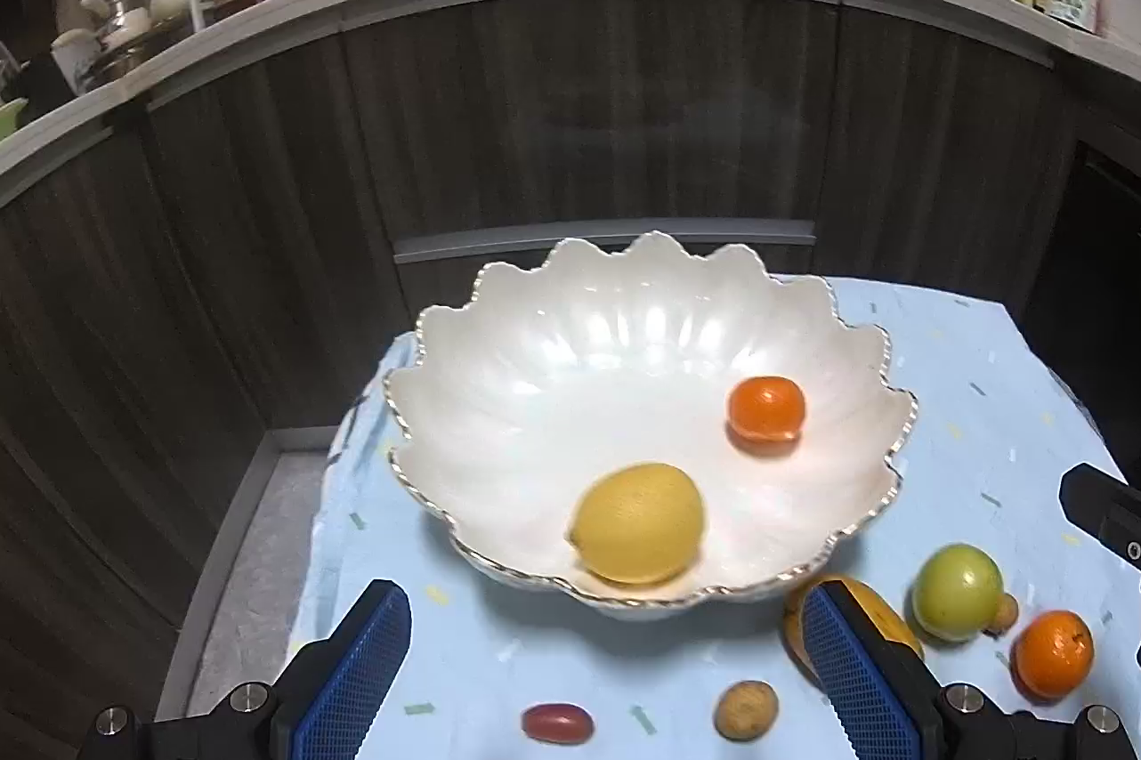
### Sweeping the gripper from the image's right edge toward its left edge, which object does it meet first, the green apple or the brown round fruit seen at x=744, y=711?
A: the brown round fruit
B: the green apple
B: the green apple

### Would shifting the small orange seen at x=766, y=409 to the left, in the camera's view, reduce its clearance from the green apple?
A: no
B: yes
A: no

